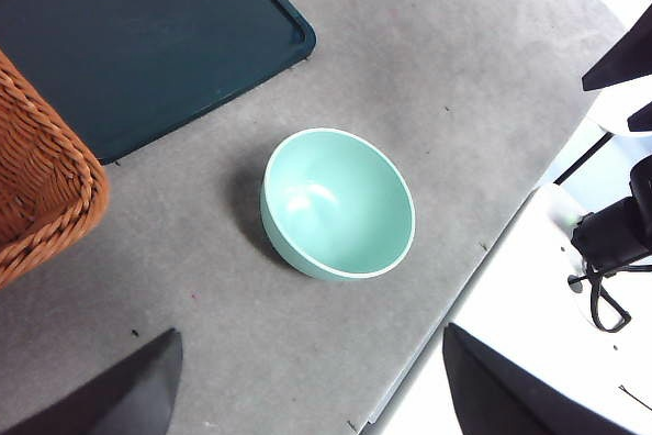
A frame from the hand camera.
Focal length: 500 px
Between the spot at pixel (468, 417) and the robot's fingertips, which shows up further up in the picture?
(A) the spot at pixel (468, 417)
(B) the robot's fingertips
B
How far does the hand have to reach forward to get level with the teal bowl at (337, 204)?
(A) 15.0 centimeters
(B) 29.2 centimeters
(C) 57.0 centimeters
B
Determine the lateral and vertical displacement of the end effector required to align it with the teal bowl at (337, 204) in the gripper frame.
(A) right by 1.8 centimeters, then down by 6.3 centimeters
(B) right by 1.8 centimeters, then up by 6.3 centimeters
A
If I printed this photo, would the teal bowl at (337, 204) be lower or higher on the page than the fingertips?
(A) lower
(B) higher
B
